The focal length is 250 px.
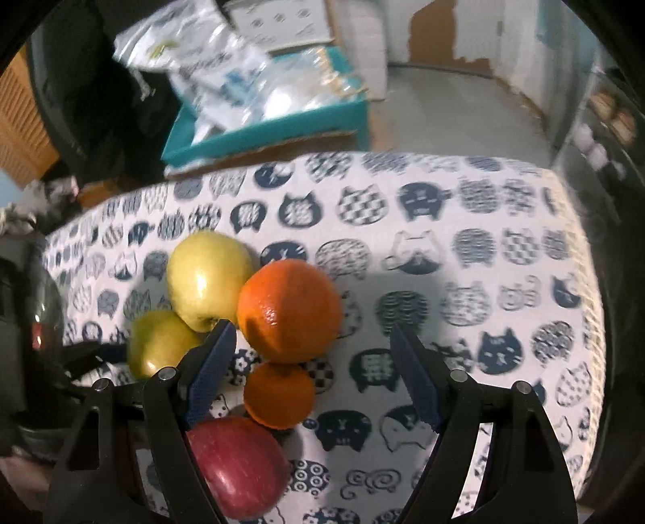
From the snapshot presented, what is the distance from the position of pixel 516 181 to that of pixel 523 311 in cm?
11.8

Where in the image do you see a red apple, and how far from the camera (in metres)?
(238, 468), 0.094 metres

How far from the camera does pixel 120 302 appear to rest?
21.5cm

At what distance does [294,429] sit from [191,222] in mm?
216

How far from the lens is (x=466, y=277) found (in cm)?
16.8

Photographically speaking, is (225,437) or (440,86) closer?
(225,437)

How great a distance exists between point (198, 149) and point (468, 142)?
0.870 m

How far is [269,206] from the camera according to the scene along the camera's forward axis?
21.8 centimetres

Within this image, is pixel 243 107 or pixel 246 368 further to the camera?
pixel 243 107

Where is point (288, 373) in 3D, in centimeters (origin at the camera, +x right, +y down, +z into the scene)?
(-1.4, 6.9, 14.1)

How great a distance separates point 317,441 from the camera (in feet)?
0.472

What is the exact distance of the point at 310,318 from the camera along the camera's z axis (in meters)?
0.137

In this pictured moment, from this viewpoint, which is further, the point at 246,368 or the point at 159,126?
the point at 159,126

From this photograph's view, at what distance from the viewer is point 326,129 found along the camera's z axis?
0.337 metres

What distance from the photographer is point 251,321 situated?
0.142 metres

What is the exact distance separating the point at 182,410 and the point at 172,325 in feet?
0.347

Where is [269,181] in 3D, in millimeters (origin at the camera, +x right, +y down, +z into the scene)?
(-39, -74, 222)

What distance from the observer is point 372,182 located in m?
0.197
